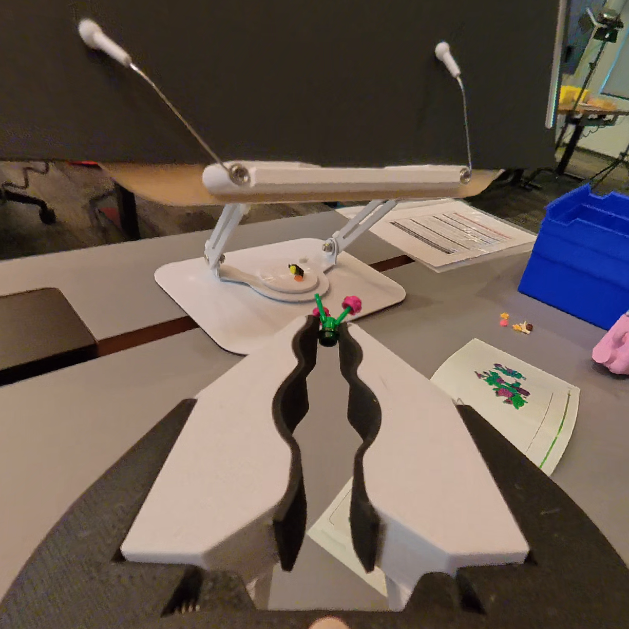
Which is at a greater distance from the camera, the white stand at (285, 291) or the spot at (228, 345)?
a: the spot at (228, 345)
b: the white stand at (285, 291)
b
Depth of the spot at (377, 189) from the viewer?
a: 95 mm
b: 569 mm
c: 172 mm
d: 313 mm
d
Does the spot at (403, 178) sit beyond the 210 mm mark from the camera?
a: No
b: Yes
b
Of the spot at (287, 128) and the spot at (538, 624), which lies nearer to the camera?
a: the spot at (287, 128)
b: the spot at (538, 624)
b
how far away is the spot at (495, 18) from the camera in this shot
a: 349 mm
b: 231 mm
a
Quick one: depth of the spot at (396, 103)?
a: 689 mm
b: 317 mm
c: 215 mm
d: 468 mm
b
